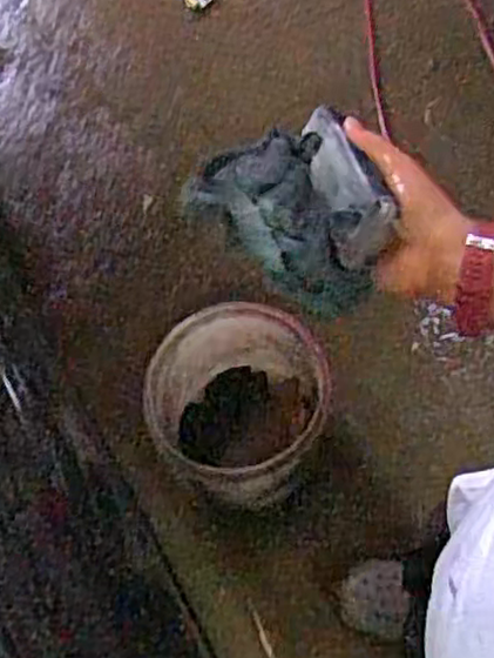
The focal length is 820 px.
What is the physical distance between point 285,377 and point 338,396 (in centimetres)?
13.4

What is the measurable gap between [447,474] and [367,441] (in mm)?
166

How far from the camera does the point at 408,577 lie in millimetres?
1500

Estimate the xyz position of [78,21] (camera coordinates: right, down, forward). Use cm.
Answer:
(-46.2, -83.8, 220.5)

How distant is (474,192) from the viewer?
2177 millimetres

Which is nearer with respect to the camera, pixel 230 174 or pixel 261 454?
pixel 230 174

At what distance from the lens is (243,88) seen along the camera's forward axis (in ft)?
7.341

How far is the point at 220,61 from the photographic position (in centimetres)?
218.2

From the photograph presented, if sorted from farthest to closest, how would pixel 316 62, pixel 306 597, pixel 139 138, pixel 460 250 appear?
1. pixel 316 62
2. pixel 139 138
3. pixel 306 597
4. pixel 460 250

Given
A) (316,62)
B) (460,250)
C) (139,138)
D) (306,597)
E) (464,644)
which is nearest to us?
(464,644)

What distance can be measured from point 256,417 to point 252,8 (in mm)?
1170

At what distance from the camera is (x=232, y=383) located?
155.6 centimetres

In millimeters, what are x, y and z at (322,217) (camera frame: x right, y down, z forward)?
(54, -80, 586)

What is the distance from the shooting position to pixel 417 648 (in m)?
1.487

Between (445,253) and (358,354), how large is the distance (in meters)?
0.899

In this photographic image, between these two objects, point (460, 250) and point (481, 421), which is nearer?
point (460, 250)

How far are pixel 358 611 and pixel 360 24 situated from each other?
1.498 metres

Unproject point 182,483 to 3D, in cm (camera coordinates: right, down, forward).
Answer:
(-10.2, 25.0, 142.7)

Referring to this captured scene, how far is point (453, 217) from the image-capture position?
55.7cm

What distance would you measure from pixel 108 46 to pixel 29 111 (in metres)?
0.254

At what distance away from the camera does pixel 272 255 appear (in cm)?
58.7

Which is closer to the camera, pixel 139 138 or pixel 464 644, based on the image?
pixel 464 644

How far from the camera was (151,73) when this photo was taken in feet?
6.794
